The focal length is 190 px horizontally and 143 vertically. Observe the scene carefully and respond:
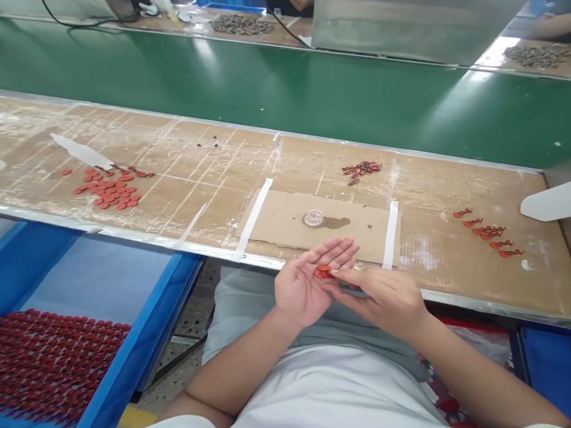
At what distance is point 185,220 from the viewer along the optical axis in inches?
15.36

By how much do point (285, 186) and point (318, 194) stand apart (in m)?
0.08

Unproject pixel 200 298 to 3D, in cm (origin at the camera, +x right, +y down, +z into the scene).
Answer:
(-45.3, 60.5, 104.5)

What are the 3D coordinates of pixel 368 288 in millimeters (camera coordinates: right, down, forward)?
(94, 112, 207)

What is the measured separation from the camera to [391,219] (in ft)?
1.19

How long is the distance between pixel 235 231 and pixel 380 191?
32.1cm

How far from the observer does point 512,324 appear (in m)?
0.47

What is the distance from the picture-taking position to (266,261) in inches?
13.44

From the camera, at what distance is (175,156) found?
0.47 meters

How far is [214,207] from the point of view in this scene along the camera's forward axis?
399mm

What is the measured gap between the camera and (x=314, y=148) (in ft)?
1.53

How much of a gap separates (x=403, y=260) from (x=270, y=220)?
0.860 ft

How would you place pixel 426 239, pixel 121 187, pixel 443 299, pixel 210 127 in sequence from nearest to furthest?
pixel 443 299
pixel 426 239
pixel 121 187
pixel 210 127

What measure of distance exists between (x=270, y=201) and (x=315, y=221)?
0.364 ft

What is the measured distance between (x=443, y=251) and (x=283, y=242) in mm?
299

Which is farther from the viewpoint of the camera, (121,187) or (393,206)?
(121,187)

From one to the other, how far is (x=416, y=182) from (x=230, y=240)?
1.411 feet

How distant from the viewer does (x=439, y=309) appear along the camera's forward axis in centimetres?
76.0

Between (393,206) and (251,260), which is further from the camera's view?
(393,206)

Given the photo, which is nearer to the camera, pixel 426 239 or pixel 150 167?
pixel 426 239

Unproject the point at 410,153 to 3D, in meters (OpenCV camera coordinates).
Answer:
(0.310, -0.198, 0.457)

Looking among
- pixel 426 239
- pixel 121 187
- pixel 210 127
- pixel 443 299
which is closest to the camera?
pixel 443 299

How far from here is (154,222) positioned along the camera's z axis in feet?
1.29
